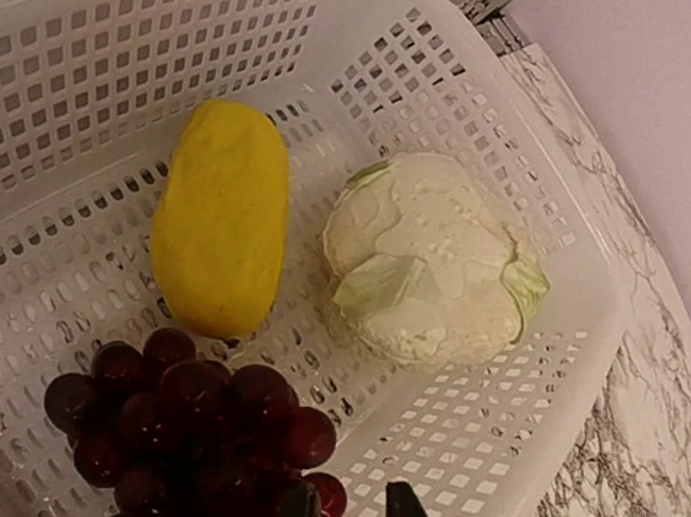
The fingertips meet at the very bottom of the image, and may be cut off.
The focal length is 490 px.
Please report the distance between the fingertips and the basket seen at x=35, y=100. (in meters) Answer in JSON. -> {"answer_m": 0.185}
